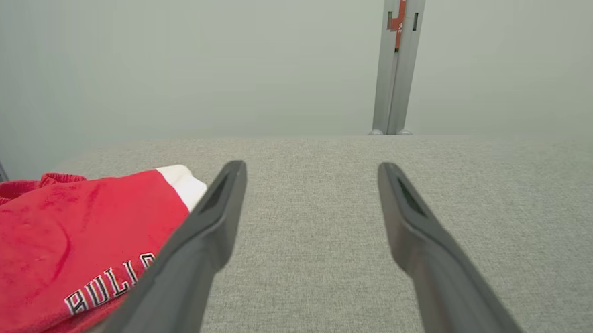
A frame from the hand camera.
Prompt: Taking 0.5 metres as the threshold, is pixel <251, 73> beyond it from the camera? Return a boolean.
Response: True

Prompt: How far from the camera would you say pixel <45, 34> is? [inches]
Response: 25.8 inches.

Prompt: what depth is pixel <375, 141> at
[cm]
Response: 43.9 centimetres.

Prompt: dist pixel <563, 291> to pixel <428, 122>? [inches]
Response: 22.7 inches.

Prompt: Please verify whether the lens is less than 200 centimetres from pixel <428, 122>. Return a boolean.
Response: True

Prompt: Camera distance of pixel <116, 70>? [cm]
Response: 69.7 centimetres.

